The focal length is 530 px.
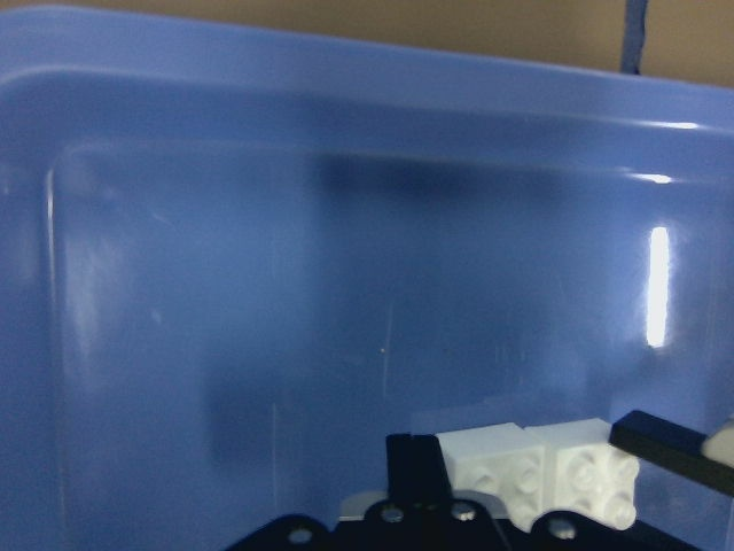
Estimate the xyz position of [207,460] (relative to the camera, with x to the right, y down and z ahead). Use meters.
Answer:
(-0.049, 0.055, 0.160)

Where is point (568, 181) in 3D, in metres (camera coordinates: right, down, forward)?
(0.068, -0.033, 0.183)

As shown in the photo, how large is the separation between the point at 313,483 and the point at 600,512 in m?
0.097

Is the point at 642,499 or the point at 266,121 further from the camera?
the point at 642,499

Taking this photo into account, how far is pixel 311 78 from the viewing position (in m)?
0.126

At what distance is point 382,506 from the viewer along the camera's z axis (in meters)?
0.115

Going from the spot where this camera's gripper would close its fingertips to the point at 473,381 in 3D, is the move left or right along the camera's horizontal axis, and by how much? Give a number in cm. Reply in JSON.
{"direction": "right", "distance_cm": 2.3}

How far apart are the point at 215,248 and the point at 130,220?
0.077ft

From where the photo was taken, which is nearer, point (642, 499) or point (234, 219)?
point (234, 219)

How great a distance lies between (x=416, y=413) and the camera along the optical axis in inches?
7.05

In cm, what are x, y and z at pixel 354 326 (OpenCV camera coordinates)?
(-0.5, 1.5, 16.8)

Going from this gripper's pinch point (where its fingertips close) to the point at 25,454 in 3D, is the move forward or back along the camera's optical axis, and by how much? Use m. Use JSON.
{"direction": "back", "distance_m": 0.025}

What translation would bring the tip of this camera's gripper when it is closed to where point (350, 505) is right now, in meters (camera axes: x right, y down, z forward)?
(-0.019, 0.015, 0.008)

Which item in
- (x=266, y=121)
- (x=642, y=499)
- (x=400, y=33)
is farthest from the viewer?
(x=642, y=499)

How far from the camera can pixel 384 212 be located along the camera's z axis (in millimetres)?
166

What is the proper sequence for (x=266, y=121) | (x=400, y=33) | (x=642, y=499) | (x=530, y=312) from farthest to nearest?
(x=642, y=499) → (x=530, y=312) → (x=400, y=33) → (x=266, y=121)

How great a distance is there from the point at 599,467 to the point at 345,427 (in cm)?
8.6

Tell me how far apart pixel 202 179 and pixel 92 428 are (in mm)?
76

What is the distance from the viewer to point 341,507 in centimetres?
17.3

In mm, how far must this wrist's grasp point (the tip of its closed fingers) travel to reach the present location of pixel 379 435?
19

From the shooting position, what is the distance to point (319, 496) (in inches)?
6.80

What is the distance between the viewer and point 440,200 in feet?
0.560

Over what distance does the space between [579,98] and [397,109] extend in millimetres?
52

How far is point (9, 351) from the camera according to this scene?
0.129 meters

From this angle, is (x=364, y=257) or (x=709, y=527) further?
(x=709, y=527)

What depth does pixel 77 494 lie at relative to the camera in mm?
150

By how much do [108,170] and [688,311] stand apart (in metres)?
0.210
